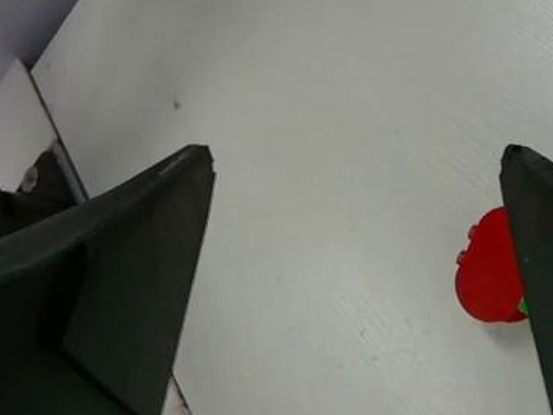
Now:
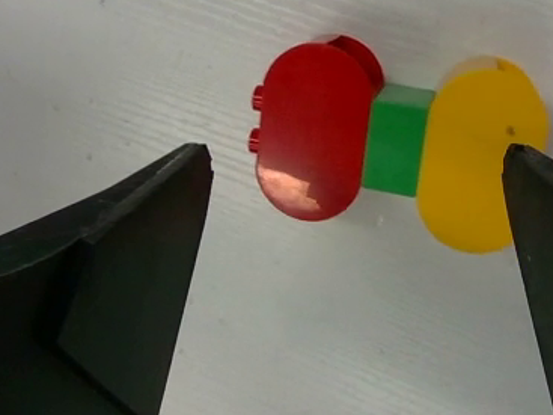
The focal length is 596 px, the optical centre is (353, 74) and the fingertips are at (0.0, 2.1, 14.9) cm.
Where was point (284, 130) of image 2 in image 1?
[481, 255]
